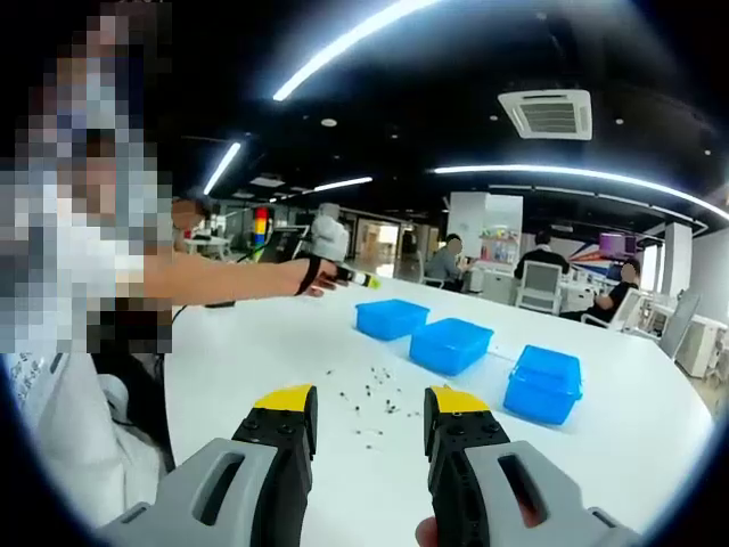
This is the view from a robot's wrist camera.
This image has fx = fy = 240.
1. Would the point at (296, 334) be farther from the viewpoint than the point at (449, 161)? (yes/no)
No.
2. How far away does the point at (432, 147) sit from the point where this was shot? In centimetres, please. Roughly is fine. Don't use digits.
Three hundred sixteen centimetres.
3. Depth ordering question: the white table at (285, 342) in front of the point at (493, 424) relative to the camera? (yes/no)
No.
4. Depth estimate for the point at (199, 138), please. In centimetres, please. Roughly is fine. Don't use digits.
Two hundred eighty-four centimetres.
5. Camera distance of the point at (433, 383)? In centimetres, please. Roughly is fine. Don't use digits.
Thirty-six centimetres.
